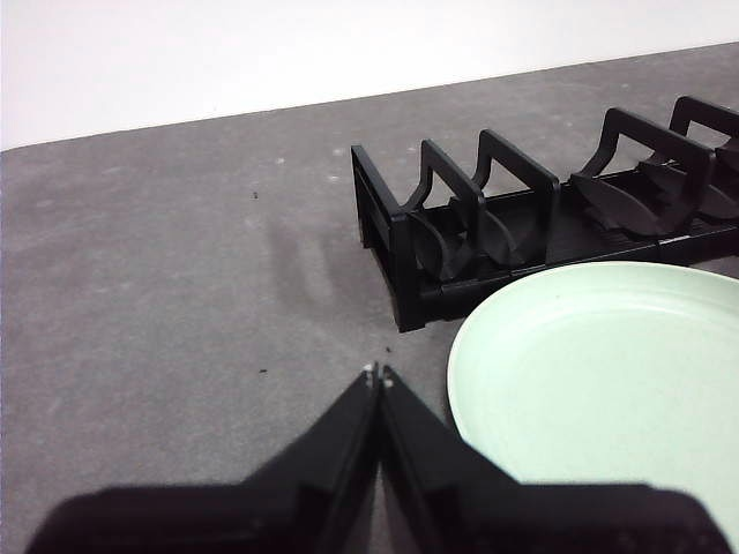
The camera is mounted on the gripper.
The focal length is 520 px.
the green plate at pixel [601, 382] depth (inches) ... 10.8
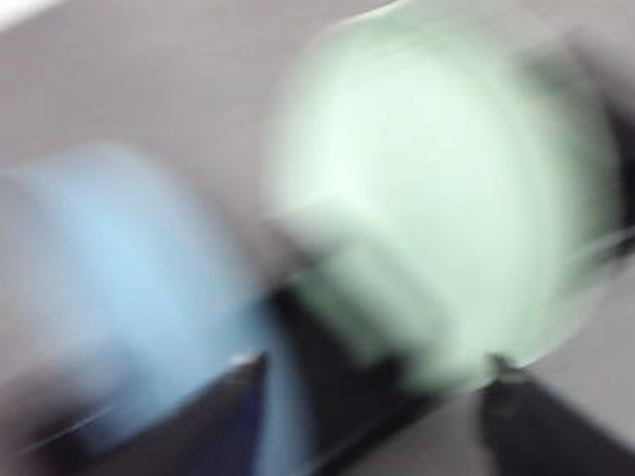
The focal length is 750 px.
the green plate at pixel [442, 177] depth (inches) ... 15.5
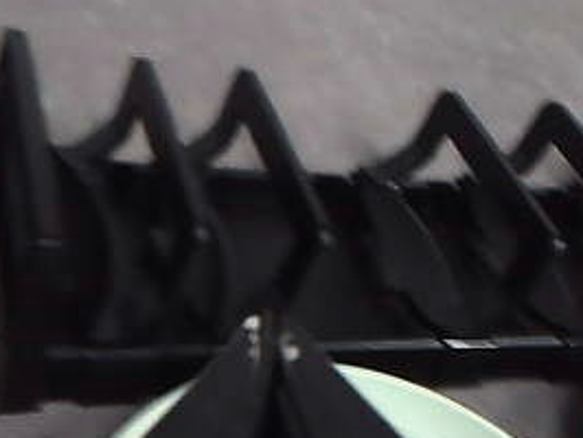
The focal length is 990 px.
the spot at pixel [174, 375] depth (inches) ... 14.1
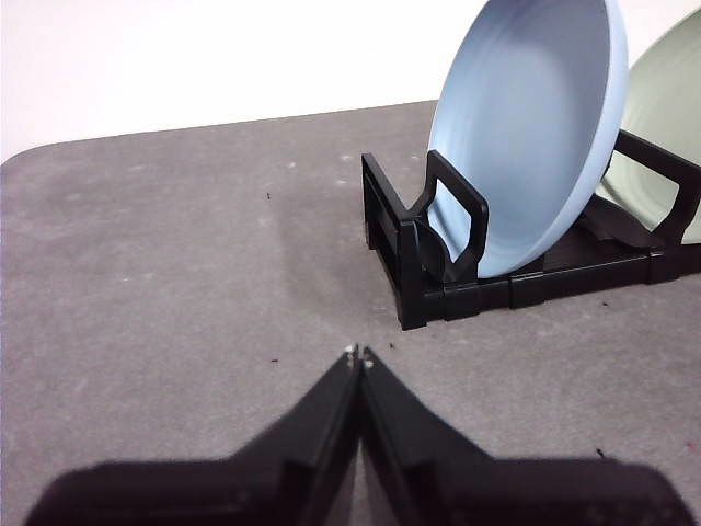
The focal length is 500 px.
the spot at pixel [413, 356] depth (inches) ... 11.9
